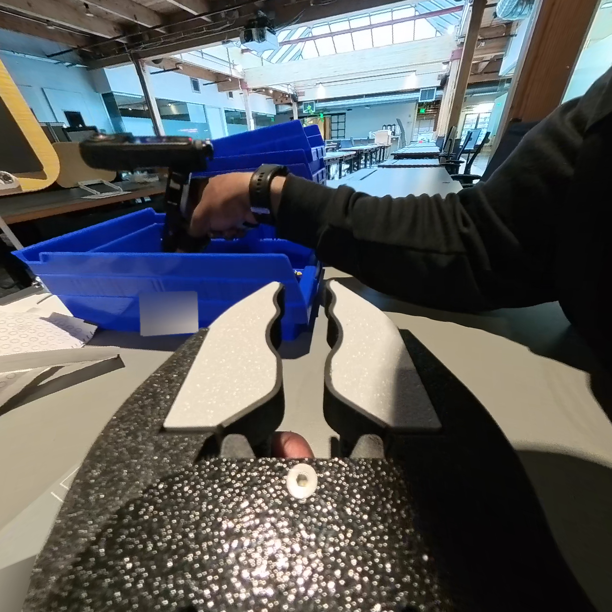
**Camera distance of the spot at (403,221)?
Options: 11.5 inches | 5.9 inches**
11.5 inches

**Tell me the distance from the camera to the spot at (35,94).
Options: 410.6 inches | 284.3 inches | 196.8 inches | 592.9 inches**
196.8 inches

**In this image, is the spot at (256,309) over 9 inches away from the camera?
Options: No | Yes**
No

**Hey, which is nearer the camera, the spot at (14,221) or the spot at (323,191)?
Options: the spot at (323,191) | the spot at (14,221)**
the spot at (323,191)

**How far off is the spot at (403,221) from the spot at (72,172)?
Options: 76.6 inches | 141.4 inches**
76.6 inches

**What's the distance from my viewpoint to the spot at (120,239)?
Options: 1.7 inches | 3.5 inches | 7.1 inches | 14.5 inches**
14.5 inches

